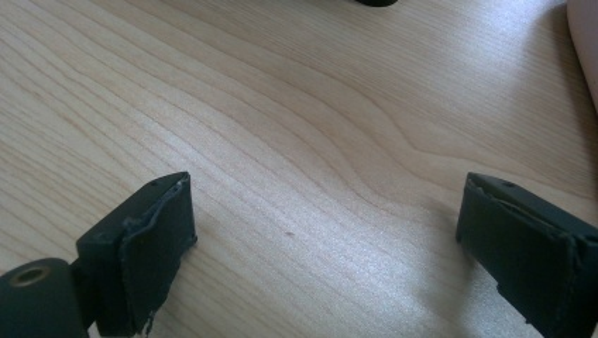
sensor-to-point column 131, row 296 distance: 59 mm
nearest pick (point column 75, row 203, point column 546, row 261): point column 546, row 261
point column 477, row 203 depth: 78 mm
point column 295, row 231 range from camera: 101 mm
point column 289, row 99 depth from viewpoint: 127 mm
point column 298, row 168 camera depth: 112 mm
